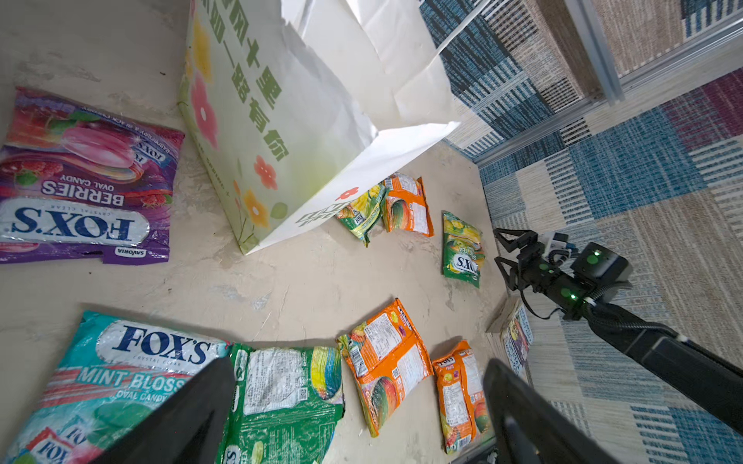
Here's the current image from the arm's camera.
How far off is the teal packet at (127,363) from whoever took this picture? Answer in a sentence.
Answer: The distance between the lens and the teal packet at (127,363) is 226 mm.
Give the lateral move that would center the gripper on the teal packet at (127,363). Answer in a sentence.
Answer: Seen from the wrist camera, the teal packet at (127,363) is offset from the fingertips by 197 mm left.
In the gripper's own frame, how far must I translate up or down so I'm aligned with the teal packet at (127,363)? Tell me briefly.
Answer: It's 115 mm down.
